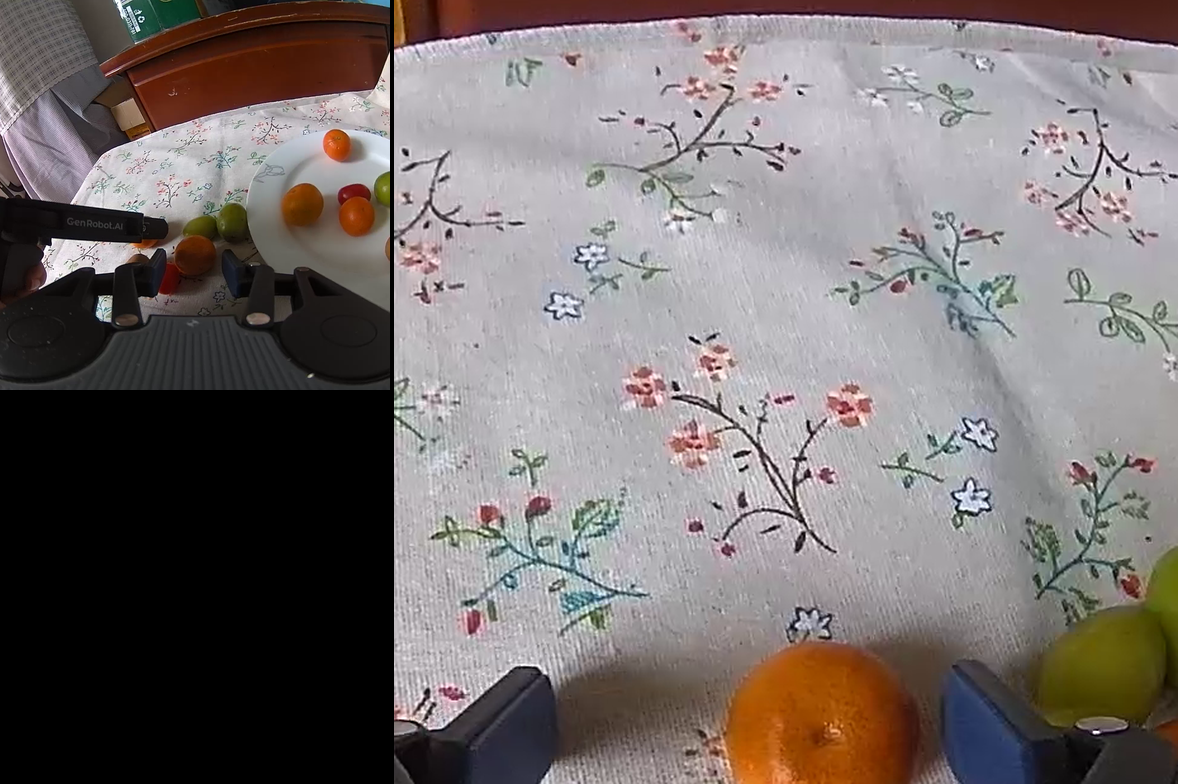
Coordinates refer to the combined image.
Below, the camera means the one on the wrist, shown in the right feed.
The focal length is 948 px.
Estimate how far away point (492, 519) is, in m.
0.186
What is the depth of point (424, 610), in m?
0.173
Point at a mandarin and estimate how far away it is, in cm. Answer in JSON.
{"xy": [821, 753], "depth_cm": 14.6}
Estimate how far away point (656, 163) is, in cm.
25.3
